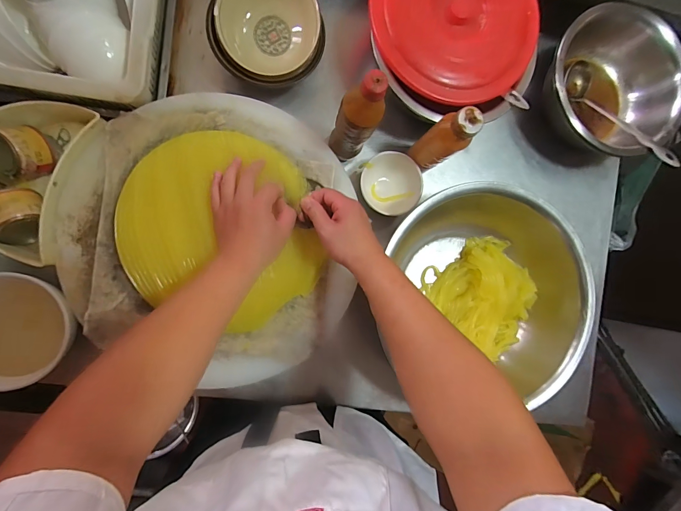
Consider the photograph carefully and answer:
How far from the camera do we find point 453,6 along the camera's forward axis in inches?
21.06

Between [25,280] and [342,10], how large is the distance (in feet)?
2.23

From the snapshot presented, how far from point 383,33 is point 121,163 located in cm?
45.1

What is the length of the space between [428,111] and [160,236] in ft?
1.53

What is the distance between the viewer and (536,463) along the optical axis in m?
0.28

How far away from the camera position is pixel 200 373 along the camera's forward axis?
1.193 ft

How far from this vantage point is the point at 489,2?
54.5 centimetres

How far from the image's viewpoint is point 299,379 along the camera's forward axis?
63.1 centimetres

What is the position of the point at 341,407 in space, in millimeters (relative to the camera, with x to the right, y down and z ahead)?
(2, 277, 606)

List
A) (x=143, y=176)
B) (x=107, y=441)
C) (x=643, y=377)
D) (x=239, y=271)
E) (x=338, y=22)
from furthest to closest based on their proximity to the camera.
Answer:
(x=643, y=377) → (x=338, y=22) → (x=143, y=176) → (x=239, y=271) → (x=107, y=441)

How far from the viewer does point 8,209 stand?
1.554 ft

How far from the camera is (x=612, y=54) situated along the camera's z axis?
25.14 inches

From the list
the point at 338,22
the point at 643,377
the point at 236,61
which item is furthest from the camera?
the point at 643,377

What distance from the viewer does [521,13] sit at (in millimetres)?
559

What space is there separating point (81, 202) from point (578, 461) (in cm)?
210.5

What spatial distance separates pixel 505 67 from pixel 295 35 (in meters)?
0.36

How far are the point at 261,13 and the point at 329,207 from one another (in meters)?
0.35

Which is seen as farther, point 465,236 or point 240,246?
point 465,236

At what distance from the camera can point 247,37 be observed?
55.0 cm

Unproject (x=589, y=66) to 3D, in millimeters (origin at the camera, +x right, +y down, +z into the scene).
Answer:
(513, -389, 686)

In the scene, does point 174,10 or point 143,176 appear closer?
point 143,176

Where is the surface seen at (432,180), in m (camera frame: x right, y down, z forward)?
(0.180, -0.147, 0.654)
